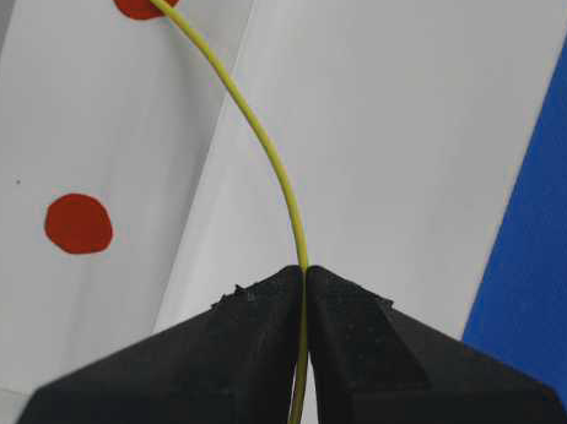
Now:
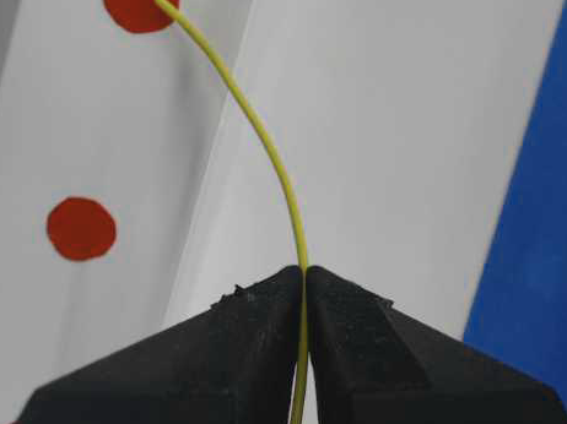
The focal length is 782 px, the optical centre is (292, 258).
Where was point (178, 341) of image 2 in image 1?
on the gripper
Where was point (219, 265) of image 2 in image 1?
[277, 56]
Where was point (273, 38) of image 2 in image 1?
out of view
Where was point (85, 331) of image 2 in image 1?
[142, 99]
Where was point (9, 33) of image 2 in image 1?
out of view
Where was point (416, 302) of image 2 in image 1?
[477, 109]
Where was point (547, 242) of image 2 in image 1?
out of view
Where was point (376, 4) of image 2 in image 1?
out of view
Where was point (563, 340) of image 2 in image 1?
out of view
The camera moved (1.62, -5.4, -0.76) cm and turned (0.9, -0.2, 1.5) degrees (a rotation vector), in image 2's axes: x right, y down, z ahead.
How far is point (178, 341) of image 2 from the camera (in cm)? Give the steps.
Match in image 1: it moves with the camera, so can't triangulate
Depth by eye: about 9.9 cm
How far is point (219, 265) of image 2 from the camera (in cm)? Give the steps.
Match in image 1: (277, 56)
Lens distortion: small
With the camera's turn undone = (277, 56) rotated by (-0.9, 0.2, -1.5) degrees = (275, 69)
Parallax in y = 69 - 265 = -196 px
Pixels from centre = 69 - 258 = -189 px
Depth = (focal length * move down - pixels from centre * move ahead) / parallax = (782 * (-5.4) - (-189) * (-0.76)) / (-196) = (-4222.8 - 143.64) / (-196) = -4366.44 / (-196) = 22.3 cm
